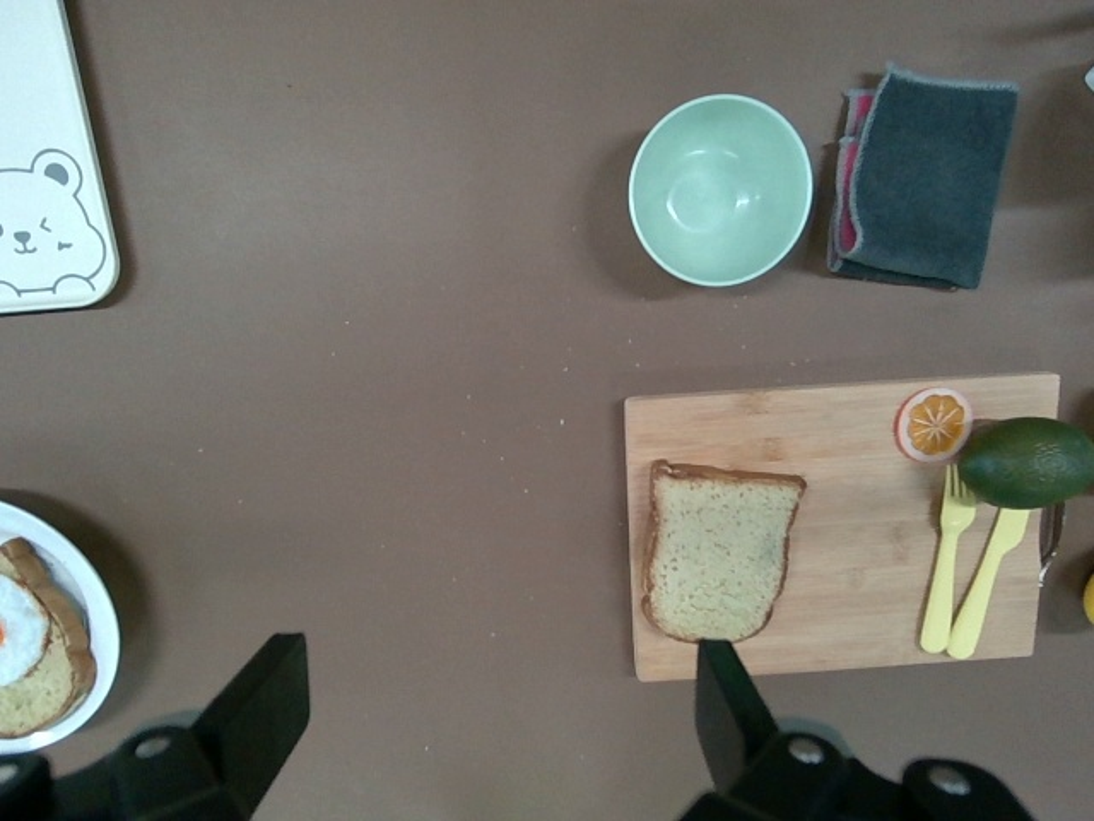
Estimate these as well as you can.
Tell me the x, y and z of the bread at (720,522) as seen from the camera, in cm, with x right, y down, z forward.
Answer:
[12.8, 8.2, 49.9]
